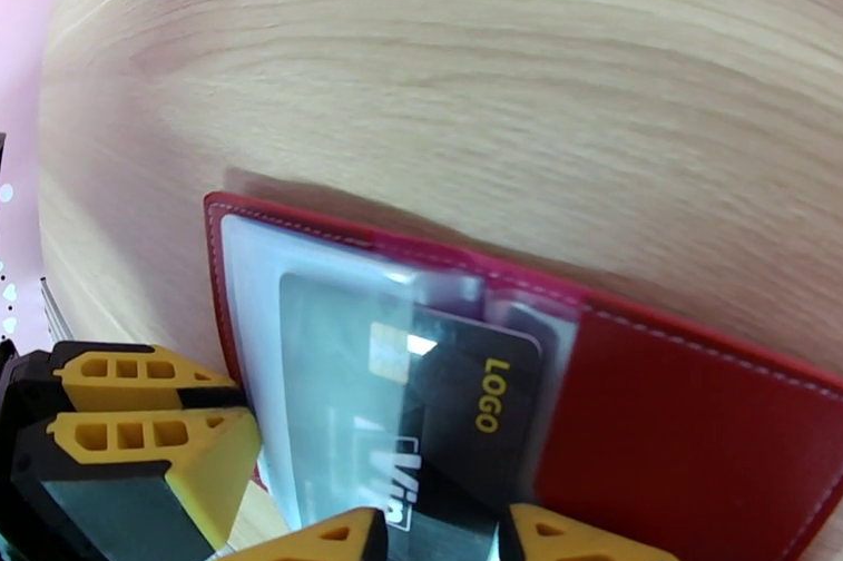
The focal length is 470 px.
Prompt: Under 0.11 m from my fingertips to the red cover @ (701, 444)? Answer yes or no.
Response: yes

